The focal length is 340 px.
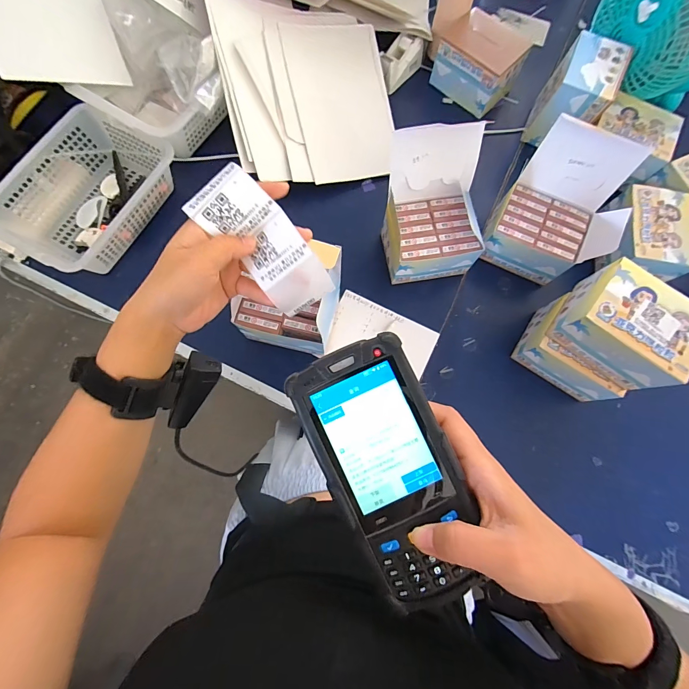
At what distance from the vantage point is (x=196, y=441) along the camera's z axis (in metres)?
1.19

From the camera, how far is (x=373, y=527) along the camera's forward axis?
19.4 cm

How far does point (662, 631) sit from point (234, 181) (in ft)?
1.28

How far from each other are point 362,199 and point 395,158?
0.512 ft

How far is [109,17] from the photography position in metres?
0.59

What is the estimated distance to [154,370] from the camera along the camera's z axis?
27.3cm

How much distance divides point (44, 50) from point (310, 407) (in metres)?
0.76

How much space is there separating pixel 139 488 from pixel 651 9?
176.1cm

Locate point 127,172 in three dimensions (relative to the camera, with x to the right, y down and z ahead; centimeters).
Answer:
(-40.2, -31.9, 63.0)

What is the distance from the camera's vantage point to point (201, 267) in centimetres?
24.2

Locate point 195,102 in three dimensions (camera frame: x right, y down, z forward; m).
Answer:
(-0.244, -0.397, 0.556)

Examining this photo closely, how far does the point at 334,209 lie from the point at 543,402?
19.67 inches

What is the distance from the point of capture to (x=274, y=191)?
26.2 cm

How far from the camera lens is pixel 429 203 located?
0.56 metres

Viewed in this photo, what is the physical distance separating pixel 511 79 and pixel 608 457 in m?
0.73

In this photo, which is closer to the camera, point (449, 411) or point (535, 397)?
point (449, 411)

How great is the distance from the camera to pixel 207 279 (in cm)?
24.9

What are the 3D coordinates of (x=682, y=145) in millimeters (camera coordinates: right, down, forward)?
(834, -490, 838)

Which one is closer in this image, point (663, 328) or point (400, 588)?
point (400, 588)

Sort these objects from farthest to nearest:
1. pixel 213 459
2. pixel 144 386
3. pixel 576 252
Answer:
pixel 213 459 → pixel 576 252 → pixel 144 386

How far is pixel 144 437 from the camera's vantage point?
0.959 feet

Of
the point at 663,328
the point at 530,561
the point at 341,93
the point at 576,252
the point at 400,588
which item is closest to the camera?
the point at 530,561

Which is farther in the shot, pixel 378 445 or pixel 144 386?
pixel 144 386
